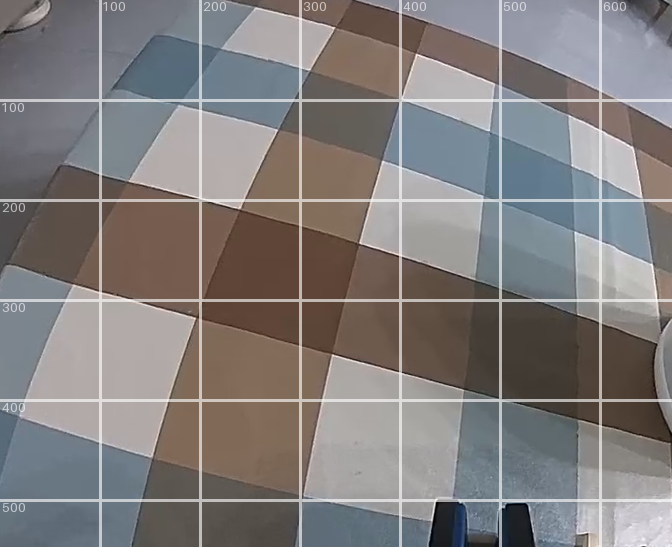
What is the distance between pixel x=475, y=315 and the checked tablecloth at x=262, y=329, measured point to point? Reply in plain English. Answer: That's roughly 10.4 cm.
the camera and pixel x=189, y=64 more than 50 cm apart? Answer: No
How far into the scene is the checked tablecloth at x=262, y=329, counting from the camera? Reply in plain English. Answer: It's roughly 24.2 cm from the lens.
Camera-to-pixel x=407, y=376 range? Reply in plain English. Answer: Its depth is about 24.3 cm.
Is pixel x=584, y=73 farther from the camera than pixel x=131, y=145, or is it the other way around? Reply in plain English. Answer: I think pixel x=584, y=73.
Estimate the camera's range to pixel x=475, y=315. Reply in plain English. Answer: That's 26.9 cm.
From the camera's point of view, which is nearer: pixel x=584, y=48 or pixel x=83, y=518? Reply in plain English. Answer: Pixel x=83, y=518 is closest.
